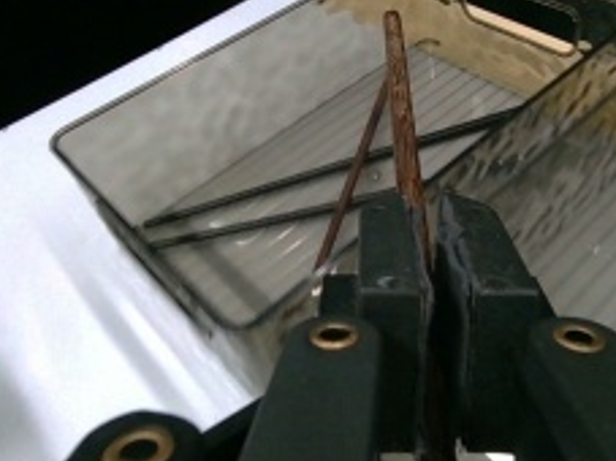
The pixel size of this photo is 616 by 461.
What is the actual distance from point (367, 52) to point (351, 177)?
0.108 meters

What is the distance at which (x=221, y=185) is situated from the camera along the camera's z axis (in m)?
0.351

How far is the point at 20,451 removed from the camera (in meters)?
0.270

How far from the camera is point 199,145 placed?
0.340m

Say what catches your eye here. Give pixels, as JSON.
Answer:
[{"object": "chopstick", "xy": [394, 88]}]

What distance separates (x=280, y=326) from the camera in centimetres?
20.6

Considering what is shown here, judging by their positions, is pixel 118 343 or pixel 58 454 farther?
pixel 118 343

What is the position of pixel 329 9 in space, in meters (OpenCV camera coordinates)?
(0.013, -0.133, 0.347)

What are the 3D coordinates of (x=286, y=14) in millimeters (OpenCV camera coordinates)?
(-12, -122, 329)

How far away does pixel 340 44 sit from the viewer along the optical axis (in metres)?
0.370

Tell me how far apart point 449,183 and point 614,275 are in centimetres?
10.4

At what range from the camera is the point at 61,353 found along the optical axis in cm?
29.8

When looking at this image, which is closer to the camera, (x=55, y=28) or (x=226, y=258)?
(x=226, y=258)

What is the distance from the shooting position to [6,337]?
0.311 meters

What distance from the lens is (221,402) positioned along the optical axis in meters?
0.266

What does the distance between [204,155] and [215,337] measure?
0.480ft

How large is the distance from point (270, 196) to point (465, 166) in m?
0.136

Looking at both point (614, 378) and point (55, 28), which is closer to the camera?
point (614, 378)
